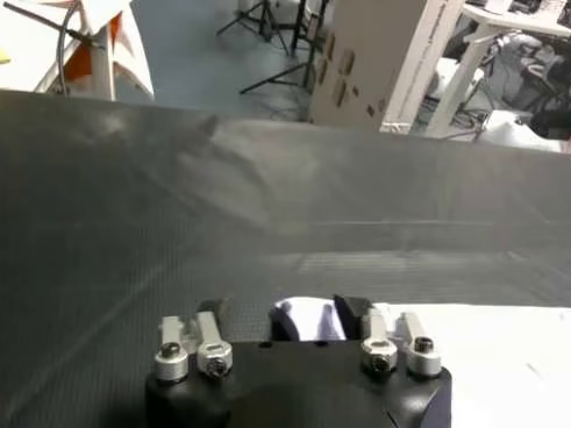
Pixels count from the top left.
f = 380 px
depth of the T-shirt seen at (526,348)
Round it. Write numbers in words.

twenty-five centimetres

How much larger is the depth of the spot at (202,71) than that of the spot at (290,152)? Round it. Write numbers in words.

one hundred ninety-six centimetres

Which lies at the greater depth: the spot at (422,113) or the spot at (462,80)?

the spot at (422,113)

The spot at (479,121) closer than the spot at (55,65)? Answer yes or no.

no

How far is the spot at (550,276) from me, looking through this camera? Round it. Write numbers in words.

thirty-one centimetres

